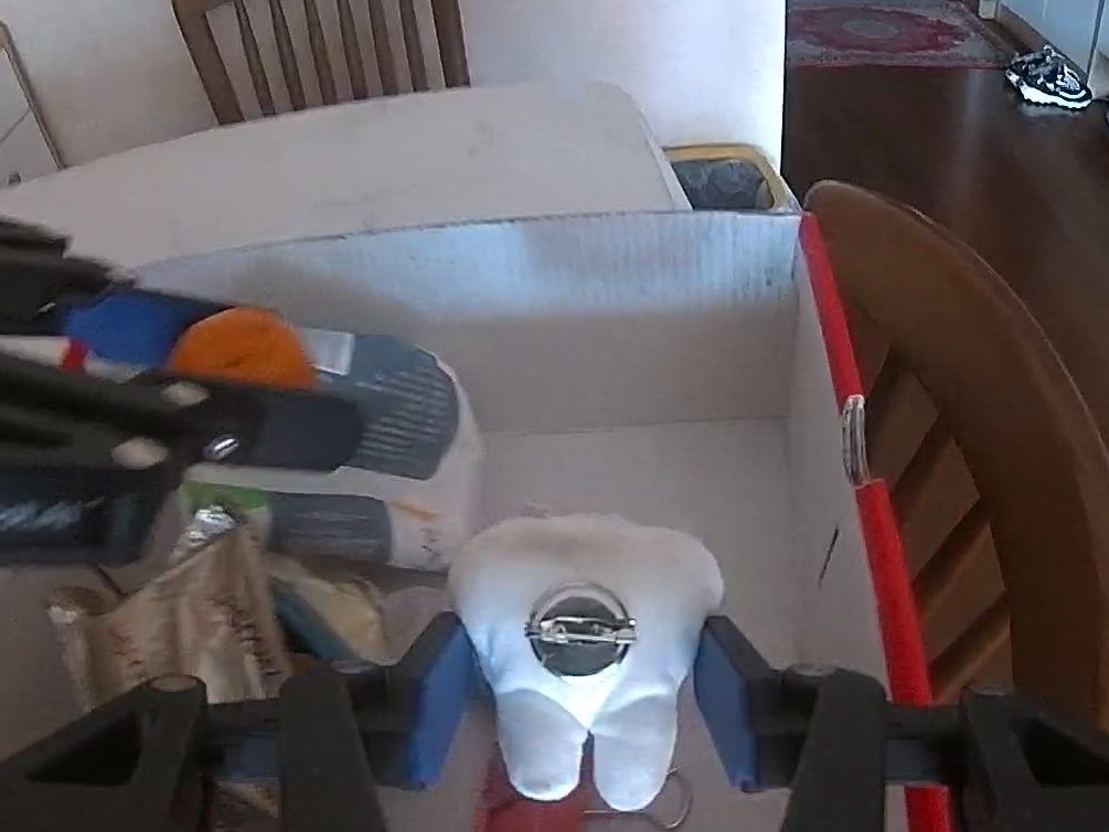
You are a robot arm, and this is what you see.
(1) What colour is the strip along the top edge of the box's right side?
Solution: The strip is red.
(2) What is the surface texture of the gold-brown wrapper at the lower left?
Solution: Crinkled and wrinkled
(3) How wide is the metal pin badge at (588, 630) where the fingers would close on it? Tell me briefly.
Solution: Approximately 15 millimetres.
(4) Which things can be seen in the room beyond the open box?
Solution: Wooden chairs, a table, a bin, a rug and a shoe
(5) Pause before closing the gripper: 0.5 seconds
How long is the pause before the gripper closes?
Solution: The pause is 0.5 seconds.
